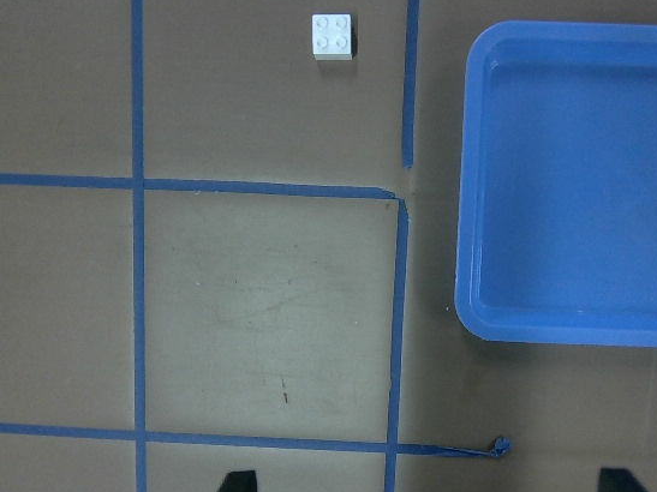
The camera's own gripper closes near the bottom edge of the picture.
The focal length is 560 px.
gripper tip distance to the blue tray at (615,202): 40.9 cm
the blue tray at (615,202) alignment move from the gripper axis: 18.9 cm right, 8.5 cm up
